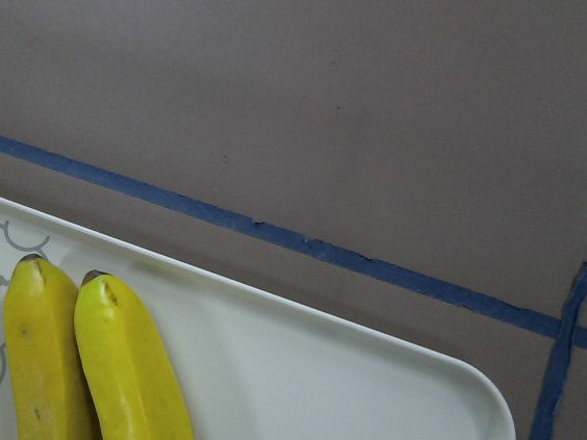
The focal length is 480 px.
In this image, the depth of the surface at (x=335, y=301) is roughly 251 mm.
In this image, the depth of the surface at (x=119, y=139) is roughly 288 mm.
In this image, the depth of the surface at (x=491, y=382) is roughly 233 mm.
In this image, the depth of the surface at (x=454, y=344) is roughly 239 mm.
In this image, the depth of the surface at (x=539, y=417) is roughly 227 mm.
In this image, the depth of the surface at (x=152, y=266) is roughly 265 mm.
